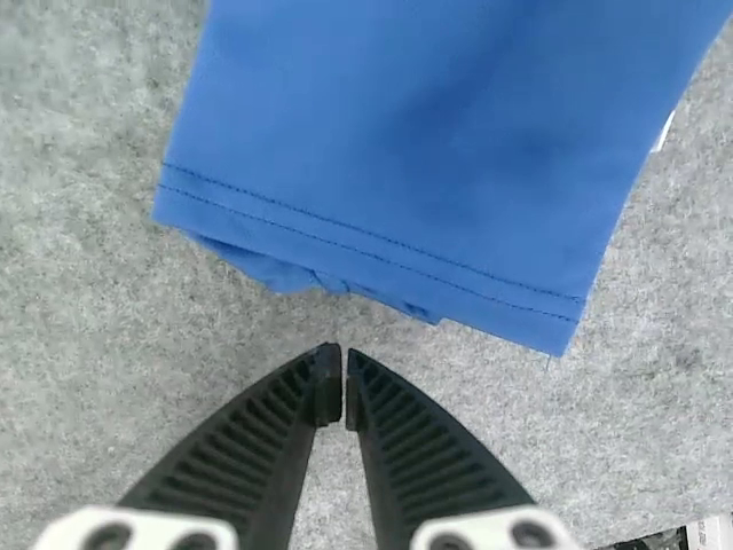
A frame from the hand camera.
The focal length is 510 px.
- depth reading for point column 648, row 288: 24.5 cm
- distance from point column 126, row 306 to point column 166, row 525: 17.8 cm
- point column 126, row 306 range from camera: 23.0 cm
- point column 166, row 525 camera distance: 7.3 cm
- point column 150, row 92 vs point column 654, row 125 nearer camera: point column 654, row 125
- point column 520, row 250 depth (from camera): 16.5 cm
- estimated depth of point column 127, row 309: 23.1 cm
